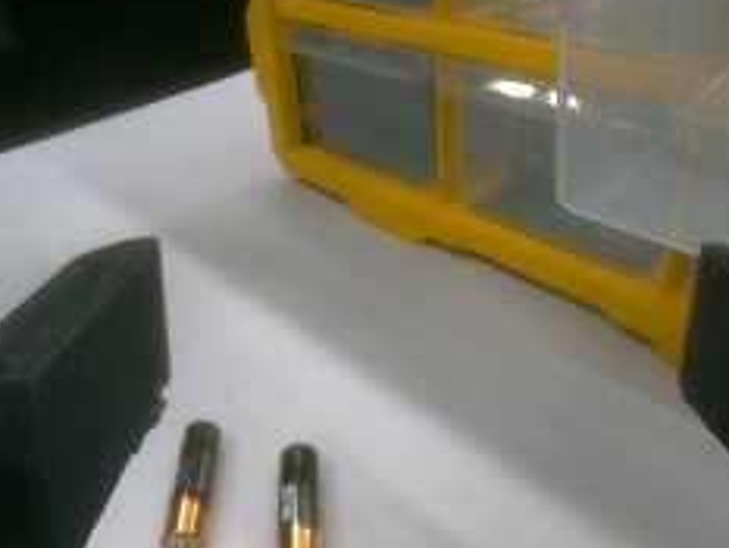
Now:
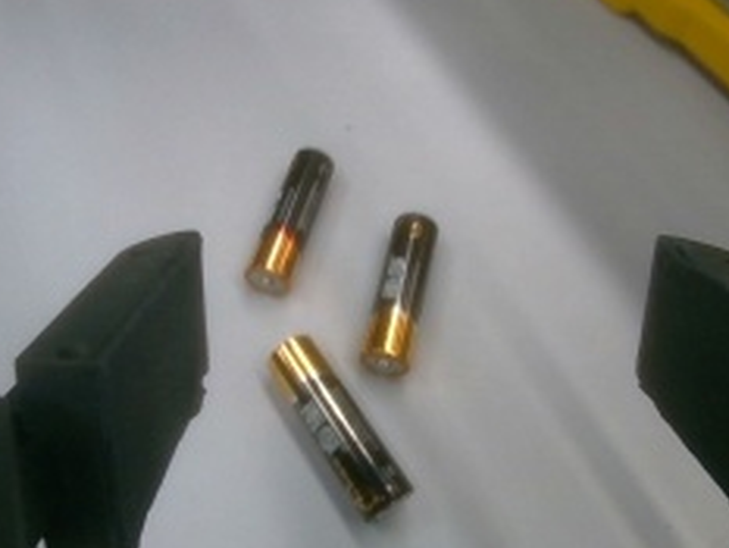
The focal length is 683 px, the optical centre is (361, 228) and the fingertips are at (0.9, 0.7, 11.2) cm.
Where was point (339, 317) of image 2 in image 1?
out of view
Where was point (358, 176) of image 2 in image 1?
[242, 432]
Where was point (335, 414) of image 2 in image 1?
out of view
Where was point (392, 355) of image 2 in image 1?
out of view
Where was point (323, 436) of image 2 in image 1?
out of view
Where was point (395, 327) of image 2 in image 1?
[299, 541]
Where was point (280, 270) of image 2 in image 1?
[191, 530]
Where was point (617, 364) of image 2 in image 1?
[498, 512]
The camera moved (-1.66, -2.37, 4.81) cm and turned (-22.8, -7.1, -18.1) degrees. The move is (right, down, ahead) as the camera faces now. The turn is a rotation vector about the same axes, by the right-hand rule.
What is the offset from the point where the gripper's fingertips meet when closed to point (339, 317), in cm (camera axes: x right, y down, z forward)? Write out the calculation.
In image 1: out of view, so can't triangulate
Estimated depth ≈ 19.6 cm
Right of the camera = (x − centre x) × depth ÷ focal length = (339 − 361) × 19.6 ÷ 683 = -0.6 cm
Down from the camera = (y − centre y) × depth ÷ focal length = (317 − 228) × 19.6 ÷ 683 = 2.6 cm
Offset = (right, down, depth) − fingertips = (-0.6, 2.6, 19.6) − (0.9, 0.7, 11.2) = (-1.5, 1.9, 8.4) cm
Between the fingers? no
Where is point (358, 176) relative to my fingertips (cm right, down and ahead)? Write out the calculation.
In image 1: (242, 432)
Lens distortion: small
Without the rotation = (242, 432) rotated by (22.8, 7.1, 18.1) degrees = (317, 126)
Shift in y = 126 − 176 = -50 px
Pixels from centre = 126 − 228 = -102 px
Depth = (focal length × move down − pixels from centre × move ahead) ÷ shift = (683 × (-2.37) − (-102) × 4.81) ÷ (-50) = (-1618.71 − (-490.62)) ÷ (-50) = -1128.09 ÷ (-50) = 22.6 cm
Right of the camera = (x − centre x) × depth ÷ focal length = (358 − 361) × 22.6 ÷ 683 = -0.1 cm
Down from the camera = (y − centre y) × depth ÷ focal length = (176 − 228) × 22.6 ÷ 683 = -1.7 cm
Offset = (right, down, depth) − fingertips = (-0.1, -1.7, 22.6) − (0.9, 0.7, 11.2) = (-1.0, -2.4, 11.4) cm
Between the fingers? no
